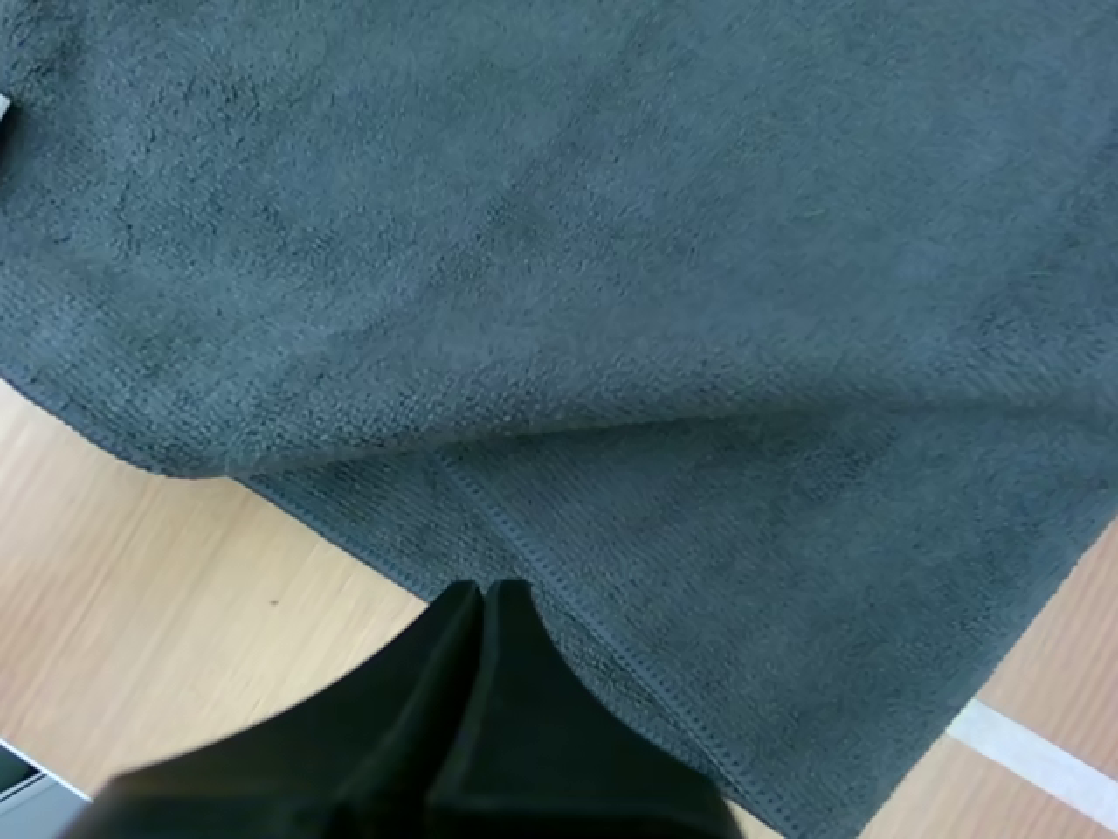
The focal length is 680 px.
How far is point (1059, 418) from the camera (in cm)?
18.3
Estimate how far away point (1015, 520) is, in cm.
18.2
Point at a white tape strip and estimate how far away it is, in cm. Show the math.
Pixel: (1031, 743)
Endpoints: (1031, 782), (1053, 744)
Span in pixels = √((1053 − 1031)² + (782 − 744)²) = 44 px
Physical span ≈ 1.2 cm
Distance = focal length × physical span ÷ span in pixels = 680 × 1.2 ÷ 44 = 18.5 cm
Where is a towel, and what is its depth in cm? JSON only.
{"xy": [612, 263], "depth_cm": 19.1}
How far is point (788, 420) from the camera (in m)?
0.184
